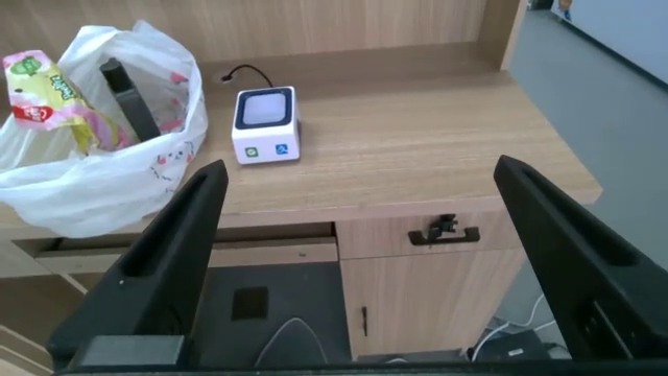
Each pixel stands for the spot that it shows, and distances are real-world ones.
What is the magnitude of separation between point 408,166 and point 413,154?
0.029 meters

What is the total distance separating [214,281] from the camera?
3.779 ft

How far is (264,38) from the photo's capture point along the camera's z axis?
773 millimetres

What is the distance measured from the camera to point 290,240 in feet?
1.775

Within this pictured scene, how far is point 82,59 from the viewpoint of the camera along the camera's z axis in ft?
1.694

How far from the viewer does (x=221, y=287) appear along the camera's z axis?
3.711 feet

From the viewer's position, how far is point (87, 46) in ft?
1.695

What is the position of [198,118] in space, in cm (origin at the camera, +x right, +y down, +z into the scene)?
(-19.0, -9.6, 47.8)

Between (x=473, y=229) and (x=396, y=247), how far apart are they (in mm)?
121

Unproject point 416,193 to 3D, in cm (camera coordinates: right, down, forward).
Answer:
(11.3, 1.0, 46.7)

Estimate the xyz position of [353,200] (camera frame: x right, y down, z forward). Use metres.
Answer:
(0.026, 0.018, 0.463)

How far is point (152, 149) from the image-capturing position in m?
0.424

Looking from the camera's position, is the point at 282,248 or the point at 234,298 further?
the point at 234,298

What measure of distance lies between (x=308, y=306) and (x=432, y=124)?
739 millimetres

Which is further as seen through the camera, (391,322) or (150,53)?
(391,322)

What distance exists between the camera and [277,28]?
760 mm

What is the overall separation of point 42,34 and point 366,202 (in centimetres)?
82.0

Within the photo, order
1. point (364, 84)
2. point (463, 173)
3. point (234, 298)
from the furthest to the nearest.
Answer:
point (234, 298) > point (364, 84) > point (463, 173)

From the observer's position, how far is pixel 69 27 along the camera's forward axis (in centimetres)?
73.3

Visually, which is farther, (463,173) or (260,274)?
(260,274)

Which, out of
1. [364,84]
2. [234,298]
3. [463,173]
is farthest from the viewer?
[234,298]

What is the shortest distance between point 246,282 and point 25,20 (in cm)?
87.5
